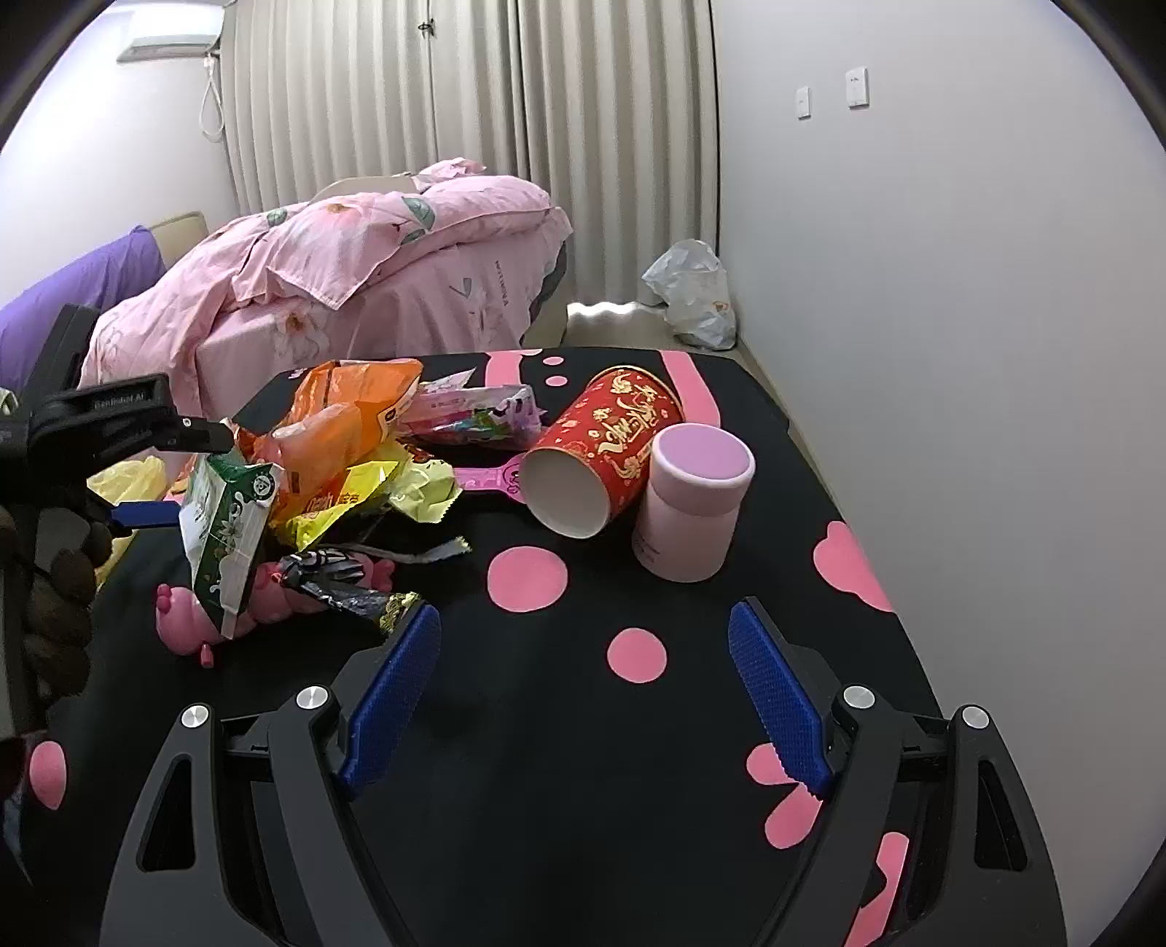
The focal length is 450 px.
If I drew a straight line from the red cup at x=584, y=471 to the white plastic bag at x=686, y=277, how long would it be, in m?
1.651

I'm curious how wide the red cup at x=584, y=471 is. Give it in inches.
2.0

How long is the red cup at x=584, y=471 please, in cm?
10.2

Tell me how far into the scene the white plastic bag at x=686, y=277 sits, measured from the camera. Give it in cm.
158.2

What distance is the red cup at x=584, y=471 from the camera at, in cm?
20.1

